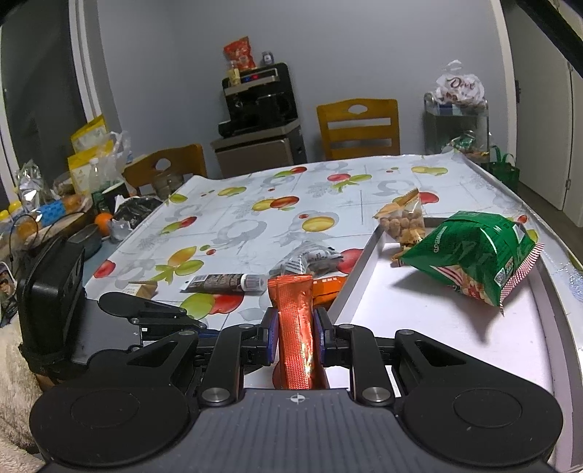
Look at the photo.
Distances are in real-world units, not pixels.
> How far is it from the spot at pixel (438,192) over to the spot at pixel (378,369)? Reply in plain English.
~49.1 cm
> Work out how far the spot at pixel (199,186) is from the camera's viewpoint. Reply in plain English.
The spot at pixel (199,186) sits about 81.3 cm away.
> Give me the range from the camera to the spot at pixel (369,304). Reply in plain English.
27.2 cm or so.
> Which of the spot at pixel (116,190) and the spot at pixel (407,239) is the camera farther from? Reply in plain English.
It's the spot at pixel (116,190).
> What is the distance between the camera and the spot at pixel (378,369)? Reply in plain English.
Somewhere near 6.6 cm.
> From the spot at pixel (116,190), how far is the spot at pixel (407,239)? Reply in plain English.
My estimate is 79.4 cm.
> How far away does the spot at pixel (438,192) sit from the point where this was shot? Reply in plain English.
Estimated at 46.5 cm.
